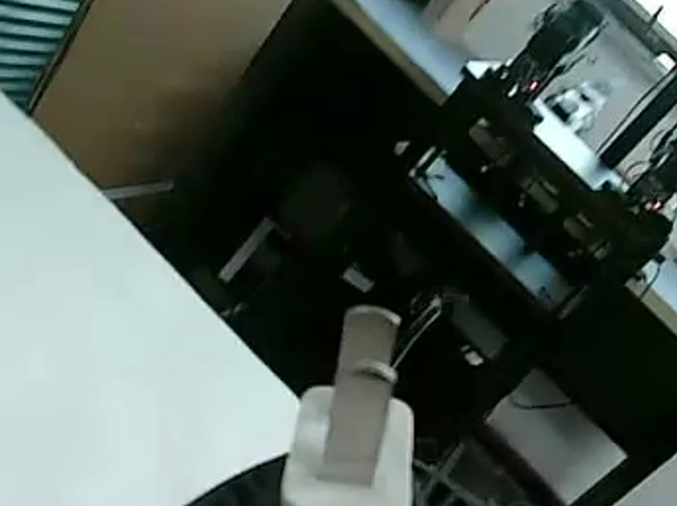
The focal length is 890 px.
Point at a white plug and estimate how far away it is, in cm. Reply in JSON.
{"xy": [350, 457], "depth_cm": 11.6}
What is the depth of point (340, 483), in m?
0.117
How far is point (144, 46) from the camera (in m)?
1.071
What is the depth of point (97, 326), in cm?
47.1
